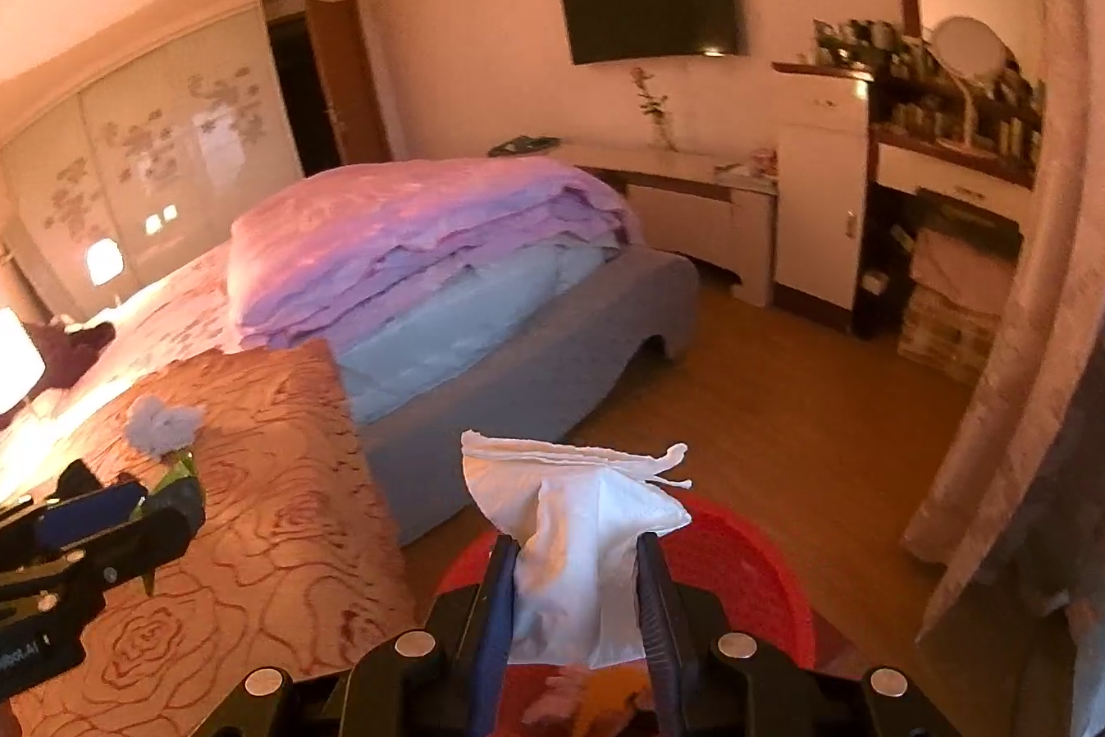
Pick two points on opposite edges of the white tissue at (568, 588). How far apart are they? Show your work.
Actual span ≈ 5.5 cm
Endpoints: (564, 665), (578, 447)
Span in the image = √((578 − 564)² + (665 − 447)²) = 218 px
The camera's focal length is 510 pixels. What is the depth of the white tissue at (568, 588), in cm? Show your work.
Distance from the camera = focal length × actual span ÷ span in the image = 510 × 5.5 ÷ 218 = 12.9 cm
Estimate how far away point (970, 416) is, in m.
0.553
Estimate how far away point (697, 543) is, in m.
0.299
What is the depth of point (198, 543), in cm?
25.6
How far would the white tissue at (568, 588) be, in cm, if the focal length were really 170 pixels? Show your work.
Distance from the camera = focal length × actual span ÷ span in the image = 170 × 5.5 ÷ 218 = 4.3 cm
